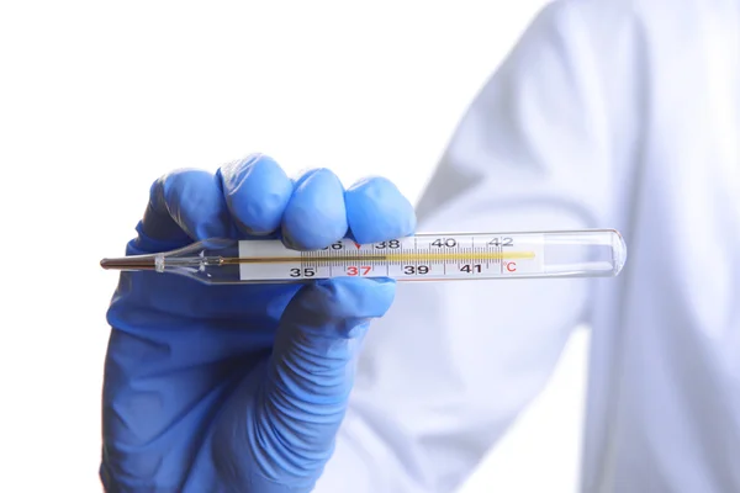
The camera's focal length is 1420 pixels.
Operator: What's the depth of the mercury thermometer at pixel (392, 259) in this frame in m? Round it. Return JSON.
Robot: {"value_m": 0.33}
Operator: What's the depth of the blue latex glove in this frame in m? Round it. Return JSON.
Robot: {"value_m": 0.36}
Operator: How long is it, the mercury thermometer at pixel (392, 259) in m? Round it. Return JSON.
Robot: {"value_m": 0.12}
